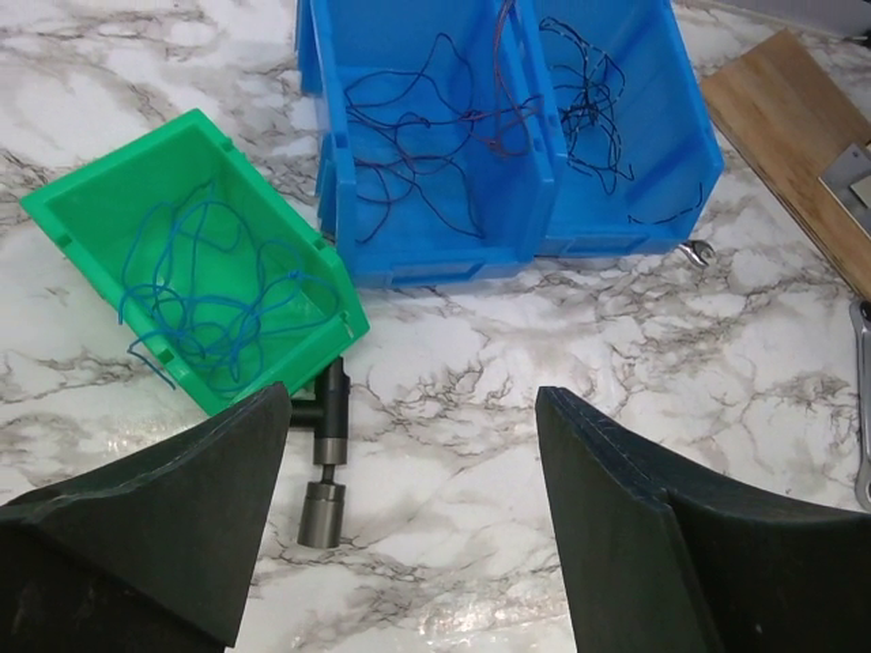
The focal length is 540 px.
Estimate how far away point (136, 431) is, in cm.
35.0
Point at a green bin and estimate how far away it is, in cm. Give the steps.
Location: (82, 204)
Opposite edges: (114, 152), (308, 381)
Span in the image = sqrt((308 - 114)^2 + (381 - 152)^2) = 300 px
Physical span: about 18.2 cm
Depth = focal length * physical span / span in the image = 540 * 18.2 / 300 = 32.8 cm
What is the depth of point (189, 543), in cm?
8.9
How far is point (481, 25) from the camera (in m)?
0.43
